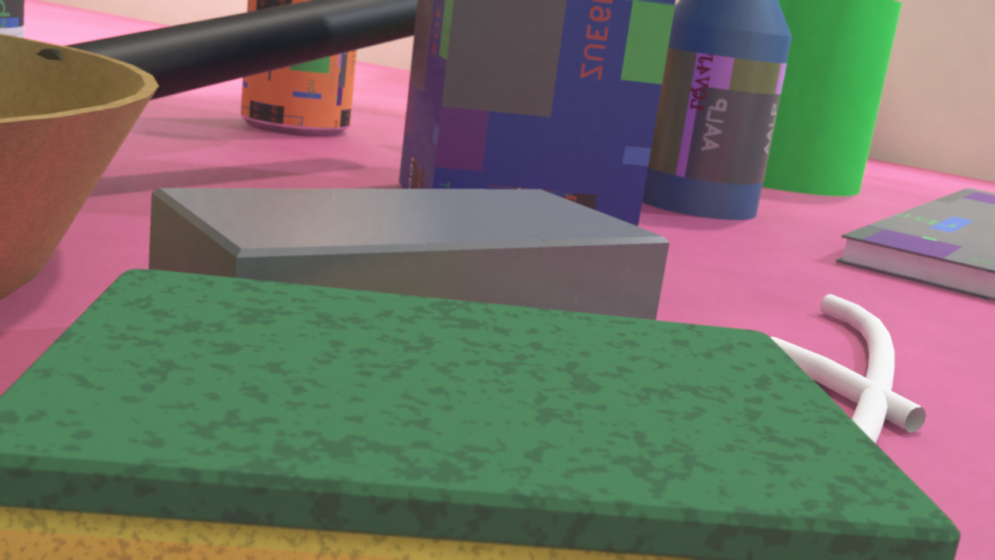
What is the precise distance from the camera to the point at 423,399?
134 millimetres

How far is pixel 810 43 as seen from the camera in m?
0.508

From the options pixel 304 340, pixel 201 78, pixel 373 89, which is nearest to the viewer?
pixel 304 340

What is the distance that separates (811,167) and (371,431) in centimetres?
44.1

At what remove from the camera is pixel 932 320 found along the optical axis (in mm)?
315

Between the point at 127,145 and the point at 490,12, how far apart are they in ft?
0.569

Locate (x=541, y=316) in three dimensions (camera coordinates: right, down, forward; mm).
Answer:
(7, 6, 175)

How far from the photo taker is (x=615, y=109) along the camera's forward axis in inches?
13.77

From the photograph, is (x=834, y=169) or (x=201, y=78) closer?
(x=201, y=78)

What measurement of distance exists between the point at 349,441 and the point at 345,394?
1.4 centimetres

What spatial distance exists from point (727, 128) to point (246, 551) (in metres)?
0.343

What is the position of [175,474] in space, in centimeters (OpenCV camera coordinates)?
(-3.3, 2.0, 10.7)

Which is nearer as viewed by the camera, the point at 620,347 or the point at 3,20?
the point at 620,347

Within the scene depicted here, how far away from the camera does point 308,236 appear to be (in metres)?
0.190

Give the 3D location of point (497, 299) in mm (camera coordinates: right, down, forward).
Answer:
(0, 4, 209)

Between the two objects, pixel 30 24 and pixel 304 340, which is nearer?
pixel 304 340

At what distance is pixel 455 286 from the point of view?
0.663 feet

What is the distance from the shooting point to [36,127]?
0.193 meters

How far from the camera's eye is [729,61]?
1.354 feet

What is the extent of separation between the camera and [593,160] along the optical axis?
13.91 inches

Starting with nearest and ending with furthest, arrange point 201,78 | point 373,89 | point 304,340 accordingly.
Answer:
1. point 304,340
2. point 201,78
3. point 373,89

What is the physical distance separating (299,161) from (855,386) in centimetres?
26.8

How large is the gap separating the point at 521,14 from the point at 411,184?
80mm
